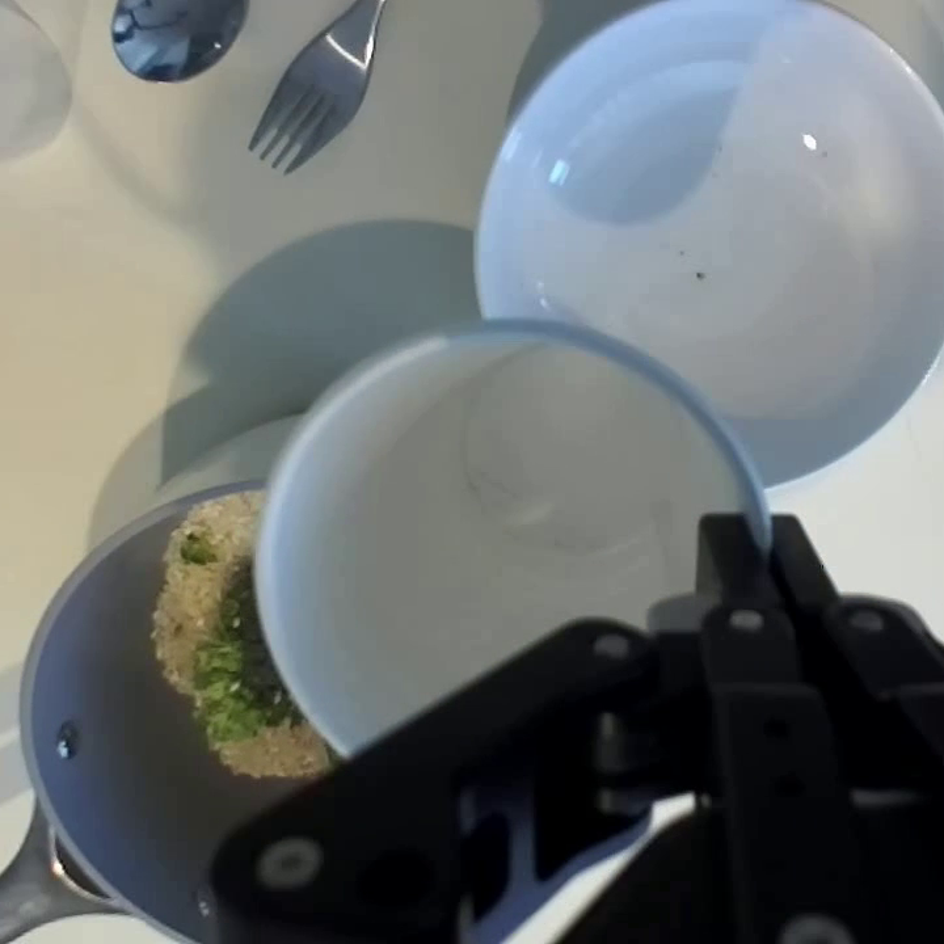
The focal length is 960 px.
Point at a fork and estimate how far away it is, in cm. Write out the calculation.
Position in the image: (323, 83)
Opposite edges: (293, 62), (361, 103)
Span in pixels = √((361 - 293)² + (103 - 62)²) = 79 px
Real span ≈ 3.0 cm
Depth = focal length · real span / span in pixels = 960 · 3.0 / 79 = 36.5 cm
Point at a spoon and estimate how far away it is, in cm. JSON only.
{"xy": [160, 47], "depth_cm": 34.1}
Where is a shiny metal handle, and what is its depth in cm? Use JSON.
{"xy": [32, 896], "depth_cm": 33.7}
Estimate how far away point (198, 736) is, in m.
0.40
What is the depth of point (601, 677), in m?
0.11
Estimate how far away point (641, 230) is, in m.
0.38
